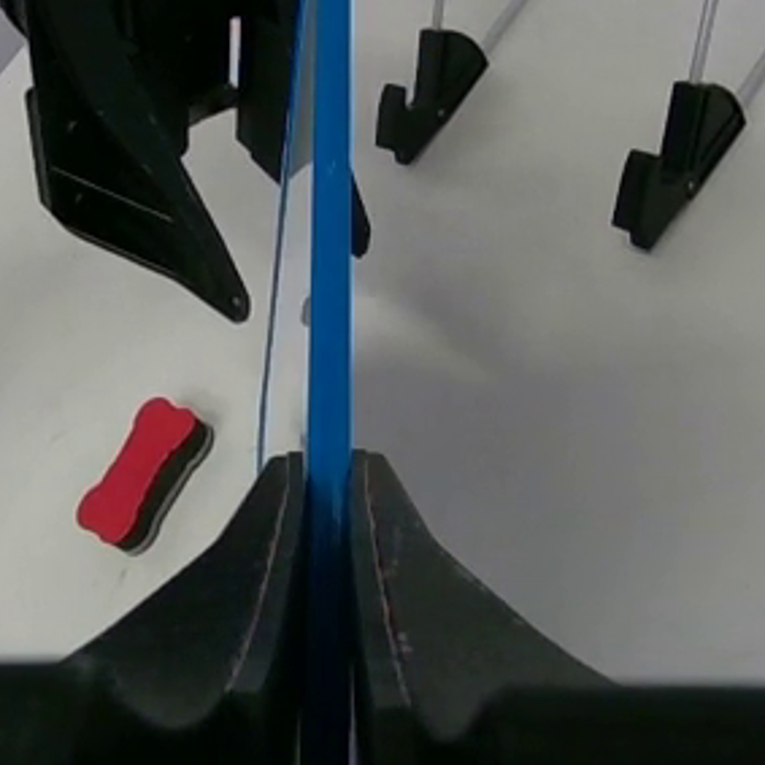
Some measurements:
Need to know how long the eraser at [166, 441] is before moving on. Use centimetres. Roughly 7.1 cm
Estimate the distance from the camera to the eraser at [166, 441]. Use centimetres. Roughly 49.4 cm
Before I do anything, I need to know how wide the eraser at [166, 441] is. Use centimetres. Roughly 3.5 cm
